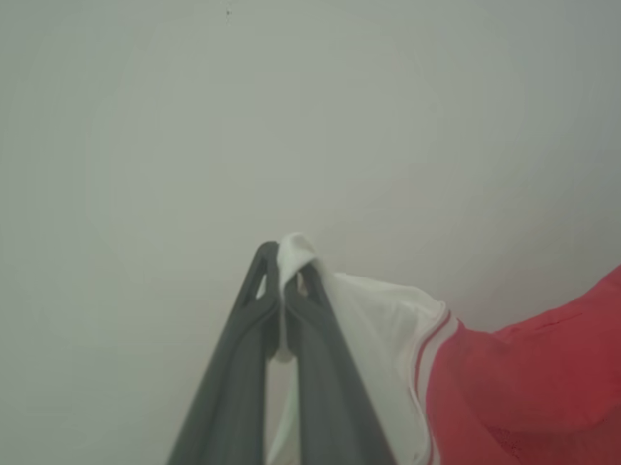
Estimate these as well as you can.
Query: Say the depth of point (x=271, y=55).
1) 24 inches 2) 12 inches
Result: 2
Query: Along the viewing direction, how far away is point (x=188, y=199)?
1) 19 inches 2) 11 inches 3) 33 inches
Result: 2
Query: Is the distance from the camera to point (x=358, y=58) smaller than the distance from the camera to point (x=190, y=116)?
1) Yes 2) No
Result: 2
